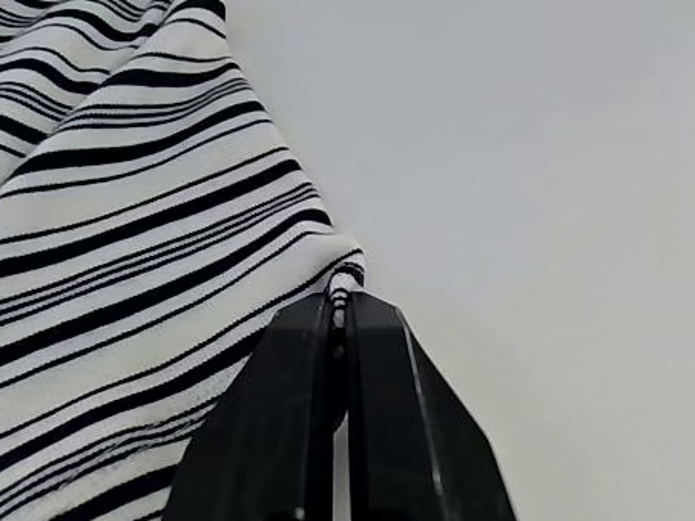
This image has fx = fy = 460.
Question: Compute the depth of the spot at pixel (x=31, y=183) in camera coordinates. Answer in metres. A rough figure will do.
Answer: That's 0.11 metres.

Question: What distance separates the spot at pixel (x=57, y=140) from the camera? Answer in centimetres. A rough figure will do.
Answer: The spot at pixel (x=57, y=140) sits about 12 centimetres away.

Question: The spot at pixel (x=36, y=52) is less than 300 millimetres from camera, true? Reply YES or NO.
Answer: YES

